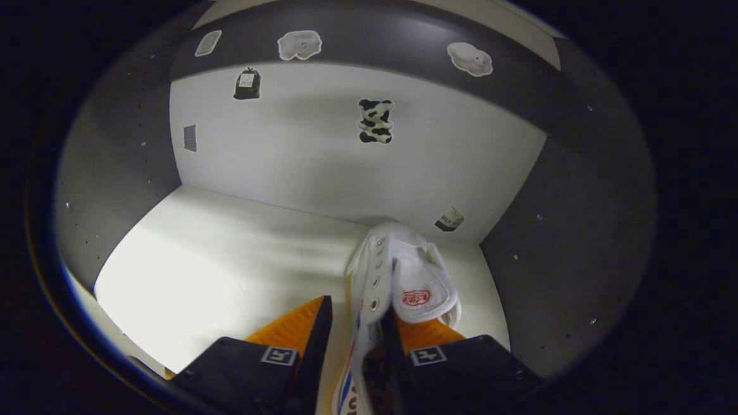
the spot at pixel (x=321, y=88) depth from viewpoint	16.0 centimeters.
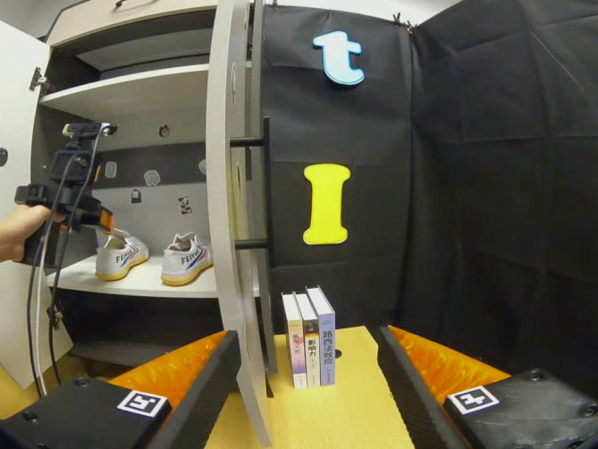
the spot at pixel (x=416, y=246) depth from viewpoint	105.6 centimeters.
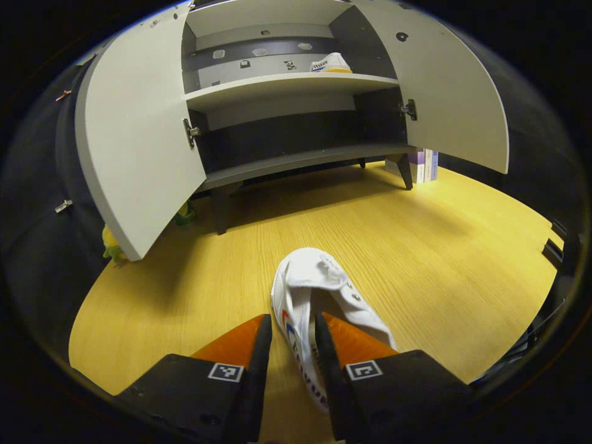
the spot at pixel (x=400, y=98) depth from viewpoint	32.1 centimeters.
